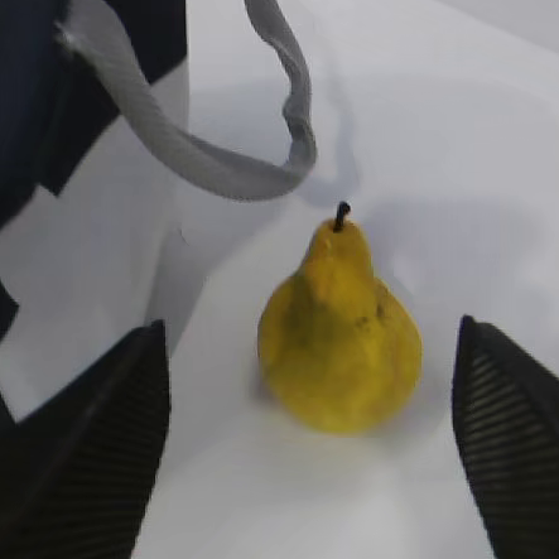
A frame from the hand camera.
the depth at the pear @ 338,338? -> 9 inches
how far the grey webbing handle @ 247,178 from gripper fingers -> 4 inches
Is the pear @ 338,338 sitting left or right of the fingertips? -> right
